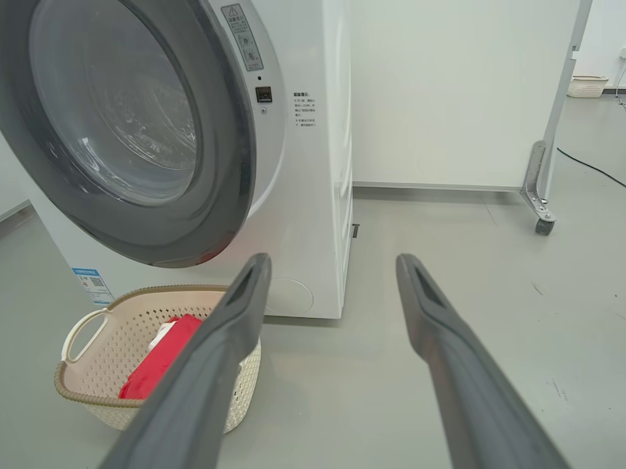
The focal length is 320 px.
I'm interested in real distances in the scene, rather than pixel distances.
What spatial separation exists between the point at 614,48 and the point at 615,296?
2.79m

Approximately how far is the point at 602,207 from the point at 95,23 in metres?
1.38

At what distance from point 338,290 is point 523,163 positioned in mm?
752

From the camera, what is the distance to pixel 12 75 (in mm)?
443

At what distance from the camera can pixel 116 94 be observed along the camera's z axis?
490mm

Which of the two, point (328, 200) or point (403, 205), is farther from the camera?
point (403, 205)

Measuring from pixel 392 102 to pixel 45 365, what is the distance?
1035mm

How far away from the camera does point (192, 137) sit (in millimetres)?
501

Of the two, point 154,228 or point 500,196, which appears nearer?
point 154,228

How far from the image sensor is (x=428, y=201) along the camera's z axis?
1.11 meters

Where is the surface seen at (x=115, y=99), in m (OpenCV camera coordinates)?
(-0.304, -0.208, 0.495)

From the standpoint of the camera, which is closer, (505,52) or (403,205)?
(505,52)

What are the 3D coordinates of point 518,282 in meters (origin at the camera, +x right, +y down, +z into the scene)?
(0.481, 0.113, 0.744)

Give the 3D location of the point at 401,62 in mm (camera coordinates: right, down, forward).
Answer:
(237, -464, 855)

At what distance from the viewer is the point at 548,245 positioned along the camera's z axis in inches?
33.69

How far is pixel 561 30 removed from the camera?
732mm

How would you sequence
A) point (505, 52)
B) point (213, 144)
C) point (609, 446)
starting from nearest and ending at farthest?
point (213, 144) → point (609, 446) → point (505, 52)

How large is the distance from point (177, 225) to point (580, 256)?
0.95m

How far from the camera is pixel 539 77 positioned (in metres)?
0.80

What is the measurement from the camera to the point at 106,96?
1.624ft

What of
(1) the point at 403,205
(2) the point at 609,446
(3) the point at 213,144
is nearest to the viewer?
(3) the point at 213,144

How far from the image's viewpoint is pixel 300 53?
0.38m

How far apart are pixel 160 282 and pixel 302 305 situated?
290mm
